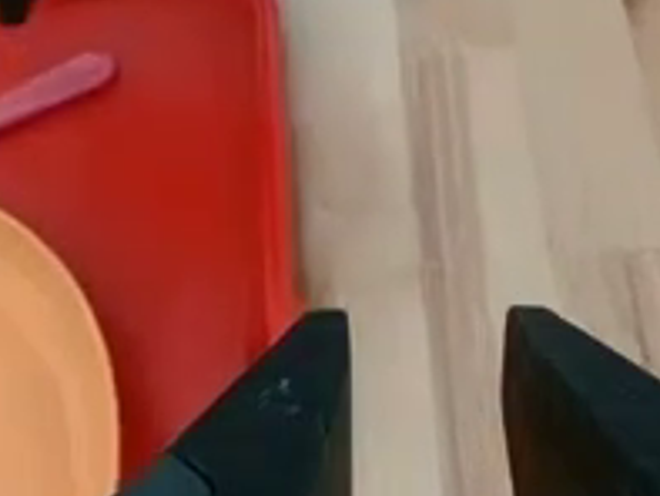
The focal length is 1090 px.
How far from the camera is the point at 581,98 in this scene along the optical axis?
1.385 ft

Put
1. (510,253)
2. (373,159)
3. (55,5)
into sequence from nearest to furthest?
(510,253) → (373,159) → (55,5)

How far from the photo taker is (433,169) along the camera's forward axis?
42.0cm

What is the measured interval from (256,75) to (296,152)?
0.039 meters

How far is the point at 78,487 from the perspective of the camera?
1.214 ft

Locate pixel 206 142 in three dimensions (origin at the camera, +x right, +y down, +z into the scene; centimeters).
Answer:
(-5.1, -4.4, 44.6)

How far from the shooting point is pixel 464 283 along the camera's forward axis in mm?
395

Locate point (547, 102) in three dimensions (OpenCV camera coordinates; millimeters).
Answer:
(85, -58, 424)

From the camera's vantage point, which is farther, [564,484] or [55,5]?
[55,5]

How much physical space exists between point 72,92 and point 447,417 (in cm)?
21.7

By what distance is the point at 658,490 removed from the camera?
6.9 centimetres

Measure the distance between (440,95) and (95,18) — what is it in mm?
167

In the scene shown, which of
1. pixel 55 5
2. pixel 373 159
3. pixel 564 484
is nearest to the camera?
pixel 564 484

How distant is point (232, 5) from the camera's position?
0.471 m

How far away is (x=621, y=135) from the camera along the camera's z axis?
410mm

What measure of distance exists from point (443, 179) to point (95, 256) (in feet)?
0.458

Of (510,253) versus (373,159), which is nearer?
(510,253)

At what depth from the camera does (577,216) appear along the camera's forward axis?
1.307 feet

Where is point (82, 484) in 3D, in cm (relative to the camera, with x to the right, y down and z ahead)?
(-8.3, 7.9, 36.9)

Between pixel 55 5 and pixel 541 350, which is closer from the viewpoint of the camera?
pixel 541 350

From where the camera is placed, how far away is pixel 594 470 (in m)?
0.079

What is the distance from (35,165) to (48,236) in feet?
0.121

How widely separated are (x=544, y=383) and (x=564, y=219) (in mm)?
318
